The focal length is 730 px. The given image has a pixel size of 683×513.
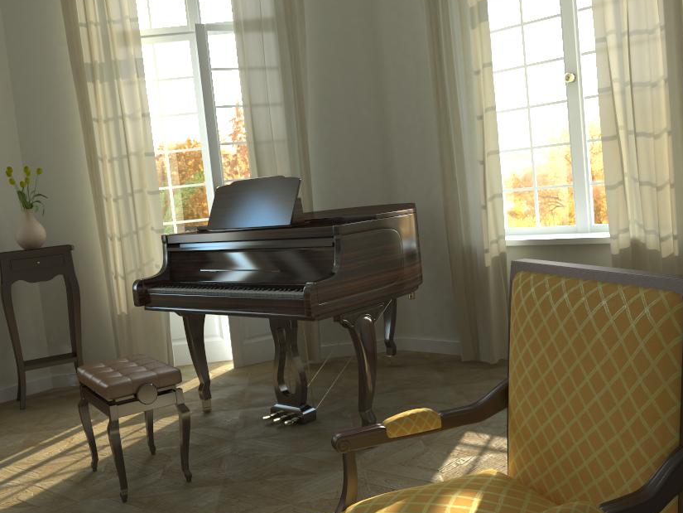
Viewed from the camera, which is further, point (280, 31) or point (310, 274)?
point (280, 31)

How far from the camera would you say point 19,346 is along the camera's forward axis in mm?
5200

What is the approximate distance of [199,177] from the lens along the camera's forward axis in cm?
601

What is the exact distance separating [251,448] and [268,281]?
0.90 metres

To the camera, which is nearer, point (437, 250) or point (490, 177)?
point (490, 177)

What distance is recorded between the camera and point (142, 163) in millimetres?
5564

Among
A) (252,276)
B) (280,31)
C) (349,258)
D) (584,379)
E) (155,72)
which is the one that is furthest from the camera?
(155,72)

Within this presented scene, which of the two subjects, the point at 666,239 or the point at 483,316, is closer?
the point at 666,239

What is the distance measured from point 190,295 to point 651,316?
2.99m

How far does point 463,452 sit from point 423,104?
281 cm

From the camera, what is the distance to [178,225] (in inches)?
238

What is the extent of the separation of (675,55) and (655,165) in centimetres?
62

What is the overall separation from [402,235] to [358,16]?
8.12ft

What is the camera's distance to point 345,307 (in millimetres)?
3562

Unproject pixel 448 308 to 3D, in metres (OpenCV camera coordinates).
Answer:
(0.81, 0.39, 5.57)

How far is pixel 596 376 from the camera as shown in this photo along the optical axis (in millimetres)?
1623

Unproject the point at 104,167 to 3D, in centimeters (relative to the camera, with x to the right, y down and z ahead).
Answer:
(-178, -66, 548)

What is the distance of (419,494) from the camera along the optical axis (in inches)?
70.2

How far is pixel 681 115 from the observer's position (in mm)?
4178

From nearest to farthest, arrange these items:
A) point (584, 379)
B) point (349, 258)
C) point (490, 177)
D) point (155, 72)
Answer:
1. point (584, 379)
2. point (349, 258)
3. point (490, 177)
4. point (155, 72)

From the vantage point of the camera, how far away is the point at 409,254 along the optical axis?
3.98 m

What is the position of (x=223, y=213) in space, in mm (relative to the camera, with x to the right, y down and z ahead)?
(-686, -251, 4270)

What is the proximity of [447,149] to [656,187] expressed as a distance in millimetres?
1447
